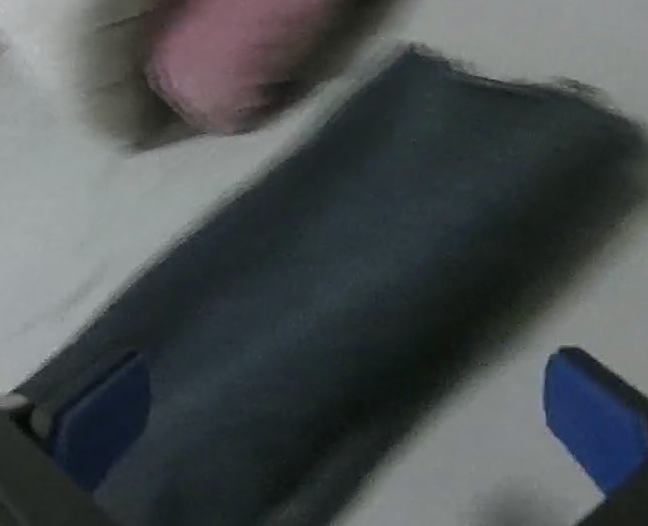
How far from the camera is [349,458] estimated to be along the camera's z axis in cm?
24.5

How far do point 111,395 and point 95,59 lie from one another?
34.9cm

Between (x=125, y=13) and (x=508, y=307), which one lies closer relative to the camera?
(x=508, y=307)

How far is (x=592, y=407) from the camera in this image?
0.11 metres

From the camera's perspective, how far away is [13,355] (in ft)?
1.57

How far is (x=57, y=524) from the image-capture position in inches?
2.72

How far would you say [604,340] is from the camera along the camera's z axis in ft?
0.69

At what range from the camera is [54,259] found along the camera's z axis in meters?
0.52

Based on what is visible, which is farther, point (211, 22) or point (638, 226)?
point (211, 22)

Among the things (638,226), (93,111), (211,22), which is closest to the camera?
(638,226)

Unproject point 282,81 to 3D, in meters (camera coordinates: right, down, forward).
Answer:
(-0.023, -0.100, 0.400)

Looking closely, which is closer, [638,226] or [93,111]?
[638,226]

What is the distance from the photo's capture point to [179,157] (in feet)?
1.59

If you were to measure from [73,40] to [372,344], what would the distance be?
0.28 m

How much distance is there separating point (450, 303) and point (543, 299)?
1.21 inches

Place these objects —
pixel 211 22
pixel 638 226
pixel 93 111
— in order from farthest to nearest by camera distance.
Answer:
pixel 93 111
pixel 211 22
pixel 638 226

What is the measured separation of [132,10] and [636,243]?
299mm

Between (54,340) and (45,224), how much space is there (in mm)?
163

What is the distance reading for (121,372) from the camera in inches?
4.67

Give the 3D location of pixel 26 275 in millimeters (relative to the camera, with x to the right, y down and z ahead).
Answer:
(-229, 13, 541)

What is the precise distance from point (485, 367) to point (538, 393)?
0.02 m

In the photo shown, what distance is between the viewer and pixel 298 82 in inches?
16.00

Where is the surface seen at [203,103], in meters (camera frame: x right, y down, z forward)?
(-0.068, -0.088, 0.405)
